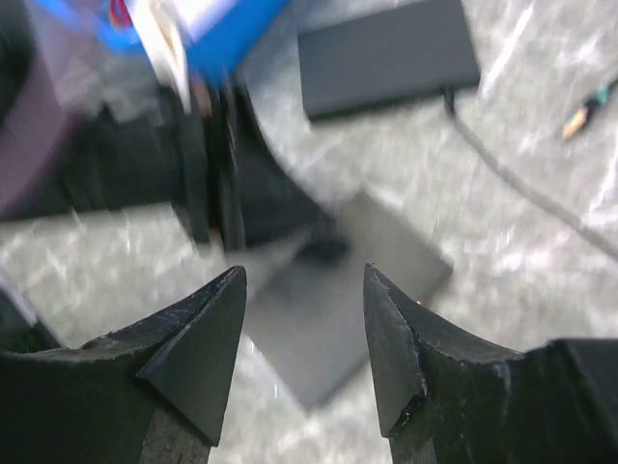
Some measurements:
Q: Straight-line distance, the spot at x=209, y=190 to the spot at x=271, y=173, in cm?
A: 3.8
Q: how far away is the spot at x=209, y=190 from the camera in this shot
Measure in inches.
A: 8.0
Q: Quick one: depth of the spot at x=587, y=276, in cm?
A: 28.3
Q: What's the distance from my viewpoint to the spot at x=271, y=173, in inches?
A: 8.7
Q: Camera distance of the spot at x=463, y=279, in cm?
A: 30.5
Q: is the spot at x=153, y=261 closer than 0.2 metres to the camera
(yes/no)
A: no
